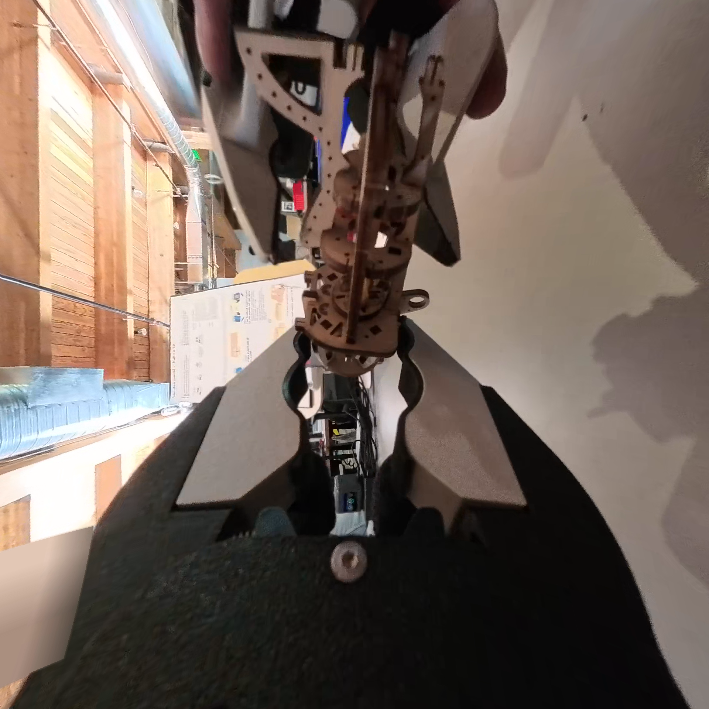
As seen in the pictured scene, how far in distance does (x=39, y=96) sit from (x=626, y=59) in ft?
14.676

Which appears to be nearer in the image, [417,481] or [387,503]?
[417,481]

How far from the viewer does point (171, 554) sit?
54mm

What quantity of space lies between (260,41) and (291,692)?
13.4cm

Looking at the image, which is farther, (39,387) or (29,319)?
(29,319)

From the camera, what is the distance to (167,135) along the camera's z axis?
4.596m

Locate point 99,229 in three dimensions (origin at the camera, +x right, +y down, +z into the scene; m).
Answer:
(-3.293, -1.617, 3.836)

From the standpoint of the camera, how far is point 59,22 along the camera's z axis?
321.3 cm

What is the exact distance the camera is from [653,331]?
11.2 cm

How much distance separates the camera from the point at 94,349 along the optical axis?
3.765 m

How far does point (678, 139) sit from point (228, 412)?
0.571 feet

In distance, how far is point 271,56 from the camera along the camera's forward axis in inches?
3.36

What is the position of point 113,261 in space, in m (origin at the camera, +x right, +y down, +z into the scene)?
(-3.116, -1.203, 3.852)

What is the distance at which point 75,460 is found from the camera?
2.679 meters

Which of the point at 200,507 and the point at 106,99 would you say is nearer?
the point at 200,507

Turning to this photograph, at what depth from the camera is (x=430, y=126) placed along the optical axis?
0.083m

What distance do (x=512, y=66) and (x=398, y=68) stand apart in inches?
7.28

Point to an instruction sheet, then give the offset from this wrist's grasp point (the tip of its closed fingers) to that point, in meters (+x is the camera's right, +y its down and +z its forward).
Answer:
(230,337), offset (-0.299, -0.026, 0.563)

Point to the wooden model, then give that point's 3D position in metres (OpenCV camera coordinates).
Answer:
(360, 245), at (0.002, -0.033, 0.091)
